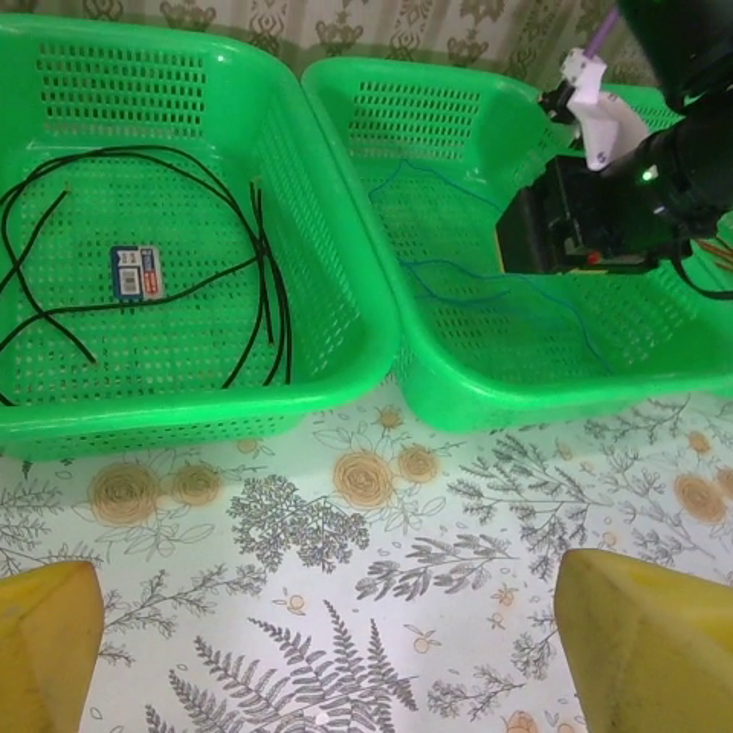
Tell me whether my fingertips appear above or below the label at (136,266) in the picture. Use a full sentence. The fingertips appear below the label at (136,266) in the picture.
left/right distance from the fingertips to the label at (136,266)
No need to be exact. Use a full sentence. I need to move sideways to line up with the label at (136,266), and the move is 137 millimetres left.
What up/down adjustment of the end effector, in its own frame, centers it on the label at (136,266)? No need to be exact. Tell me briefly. Move the gripper 54 millimetres down.
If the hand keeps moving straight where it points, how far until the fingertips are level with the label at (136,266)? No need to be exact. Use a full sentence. The label at (136,266) lies ahead of the gripper tips, along the gripper axis, by 361 millimetres.
